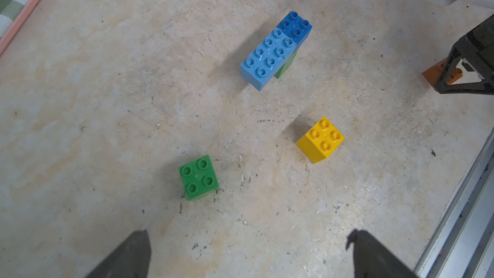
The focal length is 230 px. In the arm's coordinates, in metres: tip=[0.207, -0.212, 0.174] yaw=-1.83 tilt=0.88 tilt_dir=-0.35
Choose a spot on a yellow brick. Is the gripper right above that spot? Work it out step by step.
Yellow brick: at (320, 139)
Where the gripper would land: (227, 222)
Gap right in the picture ≈ 0.095 m
Gap up in the picture ≈ 0.075 m
Picture right, in the arm's axes = (cos(yaw), sin(yaw)) = (cos(-1.83), sin(-1.83)) = (-0.256, -0.967)
Picture up, in the arm's axes = (-sin(yaw), cos(yaw)) = (0.967, -0.256)
Move = gap right · picture right + gap up · picture up = 0.095 · (-0.256, -0.967) + 0.075 · (0.967, -0.256) = (0.048, -0.111) m
New position = tip + move = (0.207, -0.212) + (0.048, -0.111) = (0.255, -0.323) m
Length of the move = √(0.048² + (-0.111)²) = 0.121 m
Lined up (within 0.02 m)? 0.121 ≥ 0.02, so no
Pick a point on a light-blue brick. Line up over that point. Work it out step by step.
Light-blue brick: at (266, 57)
Where the gripper would land: (227, 222)
Gap right in the picture ≈ 0.036 m
Gap up in the picture ≈ 0.152 m
Picture right, in the arm's axes = (cos(yaw), sin(yaw)) = (cos(-1.83), sin(-1.83)) = (-0.256, -0.967)
Picture up, in the arm's axes = (-sin(yaw), cos(yaw)) = (0.967, -0.256)
Move = gap right · picture right + gap up · picture up = 0.036 · (-0.256, -0.967) + 0.152 · (0.967, -0.256) = (0.138, -0.074) m
New position = tip + move = (0.207, -0.212) + (0.138, -0.074) = (0.345, -0.286) m
Length of the move = √(0.138² + (-0.074)²) = 0.157 m
Already lined up (within 0.02 m)? 0.157 ≥ 0.02, so no
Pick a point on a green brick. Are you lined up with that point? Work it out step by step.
Green brick: at (198, 177)
Where the gripper would land: (227, 222)
Gap right in the picture ≈ -0.029 m
Gap up in the picture ≈ 0.037 m
Picture right, in the arm's axes = (cos(yaw), sin(yaw)) = (cos(-1.83), sin(-1.83)) = (-0.256, -0.967)
Picture up, in the arm's axes = (-sin(yaw), cos(yaw)) = (0.967, -0.256)
Move = gap right · picture right + gap up · picture up = -0.029 · (-0.256, -0.967) + 0.037 · (0.967, -0.256) = (0.043, 0.019) m
New position = tip + move = (0.207, -0.212) + (0.043, 0.019) = (0.250, -0.193) m
Length of the move = √(0.043² + 0.019²) = 0.047 m
Lined up (within 0.02 m)? 0.047 ≥ 0.02, so no
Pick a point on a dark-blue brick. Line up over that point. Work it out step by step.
Dark-blue brick: at (295, 24)
Where the gripper would land: (227, 222)
Gap right in the picture ≈ 0.073 m
Gap up in the picture ≈ 0.197 m
Picture right, in the arm's axes = (cos(yaw), sin(yaw)) = (cos(-1.83), sin(-1.83)) = (-0.256, -0.967)
Picture up, in the arm's axes = (-sin(yaw), cos(yaw)) = (0.967, -0.256)
Move = gap right · picture right + gap up · picture up = 0.073 · (-0.256, -0.967) + 0.197 · (0.967, -0.256) = (0.172, -0.121) m
New position = tip + move = (0.207, -0.212) + (0.172, -0.121) = (0.379, -0.333) m
Length of the move = √(0.172² + (-0.121)²) = 0.210 m
Already lined up (within 0.02 m)? 0.210 ≥ 0.02, so no
